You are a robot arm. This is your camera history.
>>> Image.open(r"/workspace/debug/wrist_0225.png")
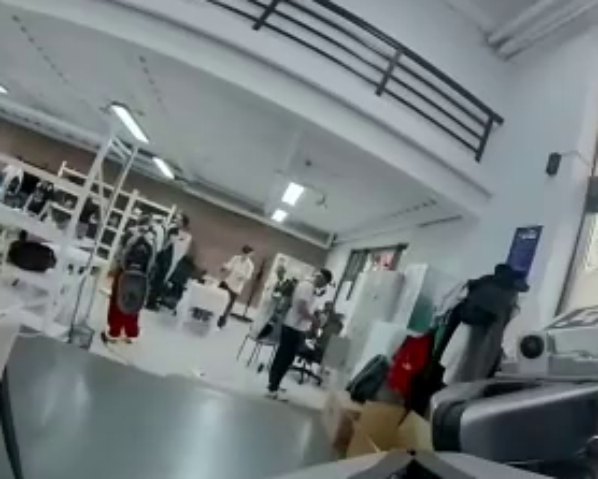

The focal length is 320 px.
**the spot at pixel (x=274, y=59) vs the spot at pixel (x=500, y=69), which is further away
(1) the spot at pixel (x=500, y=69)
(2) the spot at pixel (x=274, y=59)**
(1) the spot at pixel (x=500, y=69)

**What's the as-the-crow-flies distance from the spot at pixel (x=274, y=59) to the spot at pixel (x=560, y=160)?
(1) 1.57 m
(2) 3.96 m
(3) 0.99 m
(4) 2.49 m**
(4) 2.49 m

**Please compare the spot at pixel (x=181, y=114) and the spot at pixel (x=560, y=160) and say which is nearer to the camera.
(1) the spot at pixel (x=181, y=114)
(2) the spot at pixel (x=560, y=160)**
(2) the spot at pixel (x=560, y=160)

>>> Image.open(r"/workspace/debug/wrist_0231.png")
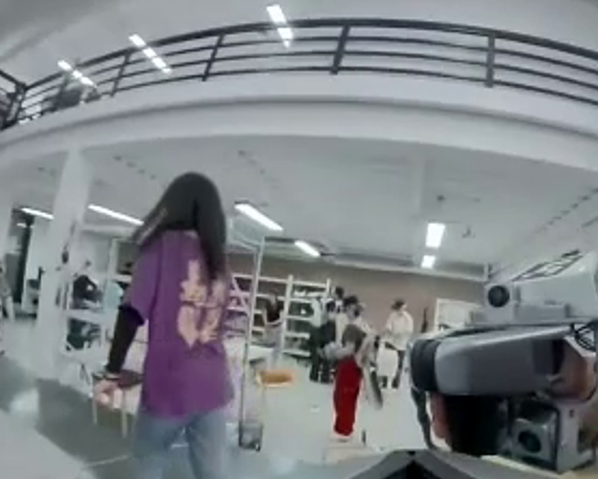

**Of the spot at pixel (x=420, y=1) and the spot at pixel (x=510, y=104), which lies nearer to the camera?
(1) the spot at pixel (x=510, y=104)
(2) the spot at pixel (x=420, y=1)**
(1) the spot at pixel (x=510, y=104)

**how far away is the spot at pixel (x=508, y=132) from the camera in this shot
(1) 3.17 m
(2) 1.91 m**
(2) 1.91 m

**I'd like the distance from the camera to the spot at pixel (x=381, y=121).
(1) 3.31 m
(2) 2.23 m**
(2) 2.23 m

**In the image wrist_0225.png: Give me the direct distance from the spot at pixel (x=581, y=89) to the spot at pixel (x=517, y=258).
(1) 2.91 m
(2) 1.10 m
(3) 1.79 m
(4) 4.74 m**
(3) 1.79 m

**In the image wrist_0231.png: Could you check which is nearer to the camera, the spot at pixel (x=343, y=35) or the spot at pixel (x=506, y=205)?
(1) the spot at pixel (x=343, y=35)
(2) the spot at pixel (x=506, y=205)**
(1) the spot at pixel (x=343, y=35)

